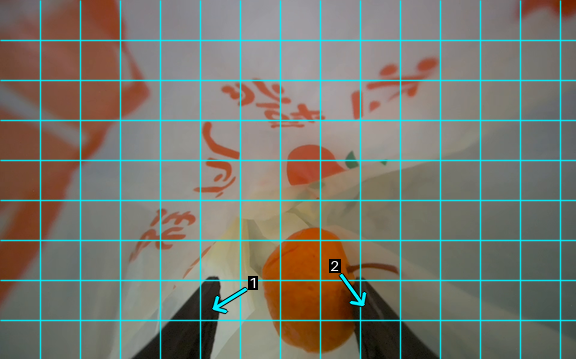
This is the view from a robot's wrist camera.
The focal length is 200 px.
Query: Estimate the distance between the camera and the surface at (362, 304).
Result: 8.1 cm
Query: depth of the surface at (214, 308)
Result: 8.9 cm
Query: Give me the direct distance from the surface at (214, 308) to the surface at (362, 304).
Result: 6.4 cm
